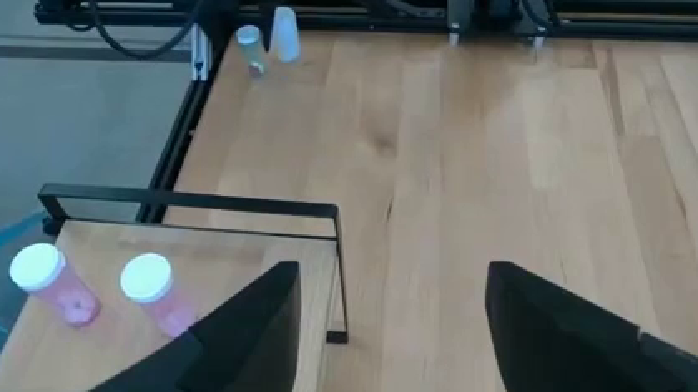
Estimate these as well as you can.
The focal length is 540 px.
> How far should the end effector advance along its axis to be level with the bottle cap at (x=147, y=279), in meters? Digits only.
0.153
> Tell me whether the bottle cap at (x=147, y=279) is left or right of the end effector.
left
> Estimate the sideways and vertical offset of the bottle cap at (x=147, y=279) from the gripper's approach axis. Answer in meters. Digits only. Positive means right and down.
[-0.113, 0.085]
